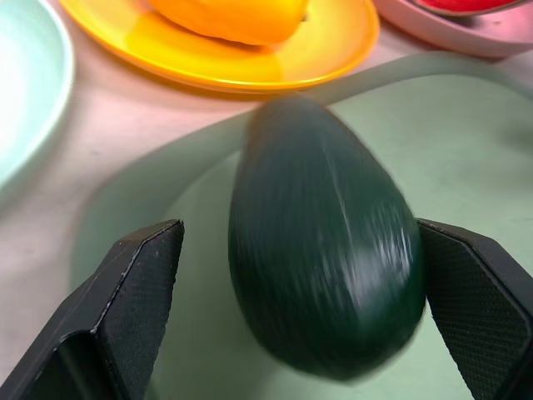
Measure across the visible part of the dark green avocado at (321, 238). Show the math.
Real span ≈ 5.2 cm
Edges: (228, 250), (417, 226)
Span in pixels = √((417 - 228)² + (250 - 226)²) = 191 px
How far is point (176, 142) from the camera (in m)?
0.159
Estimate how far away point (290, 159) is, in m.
0.089
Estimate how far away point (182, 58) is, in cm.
18.1
